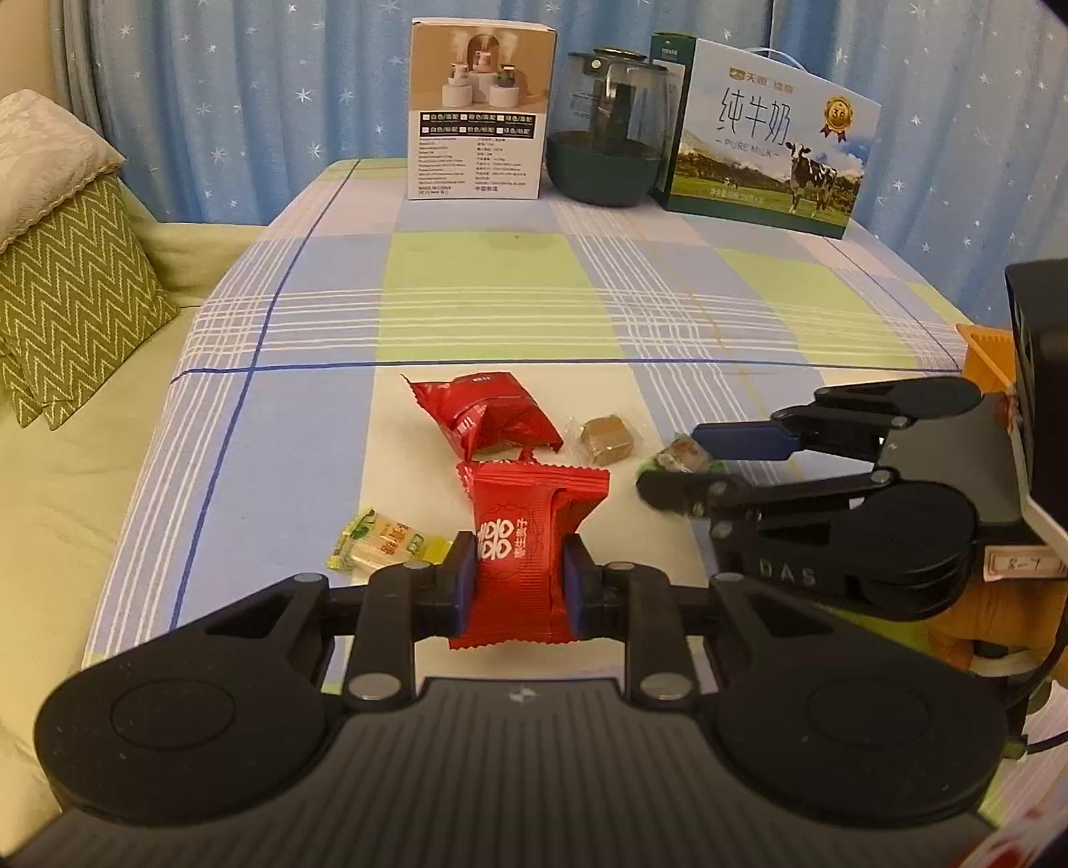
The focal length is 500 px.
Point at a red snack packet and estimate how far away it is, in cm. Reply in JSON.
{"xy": [484, 411], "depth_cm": 21.0}
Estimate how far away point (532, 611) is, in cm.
13.3
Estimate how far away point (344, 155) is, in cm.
79.4
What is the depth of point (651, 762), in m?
0.046
